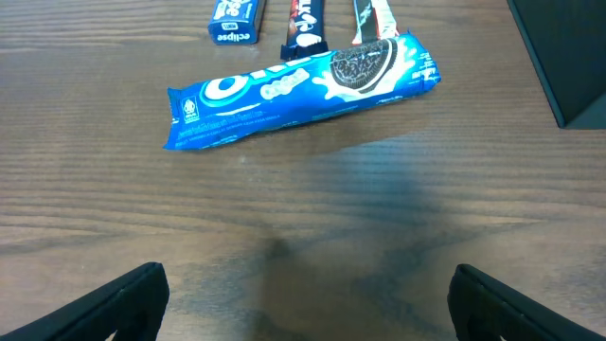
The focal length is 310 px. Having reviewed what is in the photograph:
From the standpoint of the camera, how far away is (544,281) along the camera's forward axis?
164mm

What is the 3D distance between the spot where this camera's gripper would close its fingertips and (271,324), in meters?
0.087

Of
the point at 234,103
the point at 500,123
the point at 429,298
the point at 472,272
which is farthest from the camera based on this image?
the point at 500,123

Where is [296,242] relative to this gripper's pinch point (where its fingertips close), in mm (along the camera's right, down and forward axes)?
(-4, 9, 89)

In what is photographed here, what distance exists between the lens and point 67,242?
0.640ft

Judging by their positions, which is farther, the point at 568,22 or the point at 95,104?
the point at 95,104

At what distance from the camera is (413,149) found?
20.9 cm

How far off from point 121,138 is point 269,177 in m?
0.121

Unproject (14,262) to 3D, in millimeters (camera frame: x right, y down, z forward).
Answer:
(-182, 58, 191)

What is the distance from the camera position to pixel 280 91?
191mm

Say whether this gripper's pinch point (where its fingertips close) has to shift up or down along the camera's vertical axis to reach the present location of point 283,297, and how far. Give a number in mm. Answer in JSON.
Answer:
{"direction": "down", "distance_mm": 37}

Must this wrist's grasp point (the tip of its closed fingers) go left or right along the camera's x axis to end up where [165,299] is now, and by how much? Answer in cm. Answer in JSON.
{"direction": "left", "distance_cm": 4.3}

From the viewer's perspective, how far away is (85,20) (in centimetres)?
30.5

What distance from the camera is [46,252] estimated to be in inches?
7.59

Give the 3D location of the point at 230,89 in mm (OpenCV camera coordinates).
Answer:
(-47, -51, 194)

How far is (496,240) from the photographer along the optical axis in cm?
17.7

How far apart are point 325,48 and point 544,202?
0.608ft

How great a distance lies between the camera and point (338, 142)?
8.49 inches

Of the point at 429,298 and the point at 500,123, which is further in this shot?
the point at 500,123

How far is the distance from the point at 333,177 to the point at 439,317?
0.099 meters

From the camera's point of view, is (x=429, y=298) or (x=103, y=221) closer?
(x=429, y=298)

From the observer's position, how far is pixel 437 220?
0.606 feet

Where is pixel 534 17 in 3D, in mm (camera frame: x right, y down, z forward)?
(177, -119, 235)

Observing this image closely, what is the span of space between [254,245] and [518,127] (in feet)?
0.642

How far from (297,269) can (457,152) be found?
0.428ft

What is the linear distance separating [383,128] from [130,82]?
0.695 feet

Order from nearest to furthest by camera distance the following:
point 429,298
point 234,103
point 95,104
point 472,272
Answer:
point 472,272 < point 429,298 < point 234,103 < point 95,104
